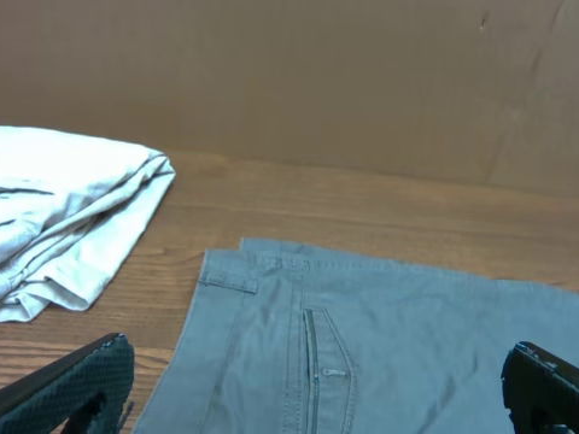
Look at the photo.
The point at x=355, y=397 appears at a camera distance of 0.270 metres.
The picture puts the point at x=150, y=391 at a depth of 0.262 metres.
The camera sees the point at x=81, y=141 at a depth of 0.466 metres.
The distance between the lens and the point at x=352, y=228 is 0.464 metres.
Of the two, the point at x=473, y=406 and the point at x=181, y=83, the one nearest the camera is the point at x=473, y=406.
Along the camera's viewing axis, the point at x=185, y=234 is 0.417 metres out.
